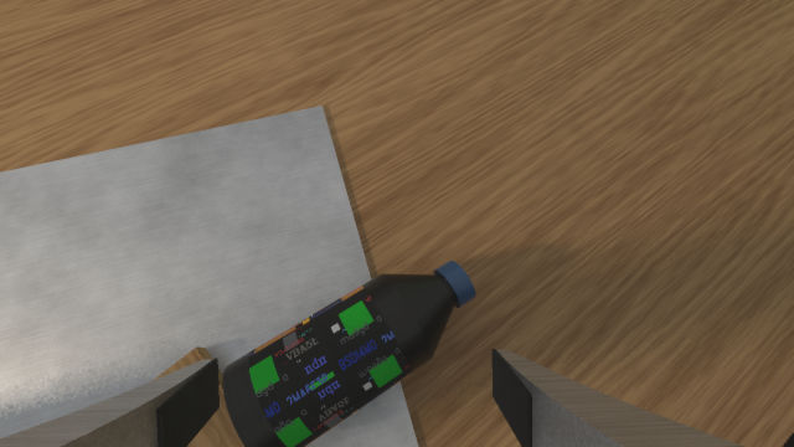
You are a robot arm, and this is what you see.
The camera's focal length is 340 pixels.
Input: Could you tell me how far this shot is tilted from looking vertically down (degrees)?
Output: approximately 22°
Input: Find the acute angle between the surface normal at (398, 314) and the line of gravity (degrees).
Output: approximately 0°
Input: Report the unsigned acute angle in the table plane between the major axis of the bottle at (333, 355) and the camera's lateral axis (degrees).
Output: approximately 32°
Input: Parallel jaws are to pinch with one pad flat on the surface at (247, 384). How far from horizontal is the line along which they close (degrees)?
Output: approximately 67°
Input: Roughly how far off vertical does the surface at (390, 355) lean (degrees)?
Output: approximately 59°
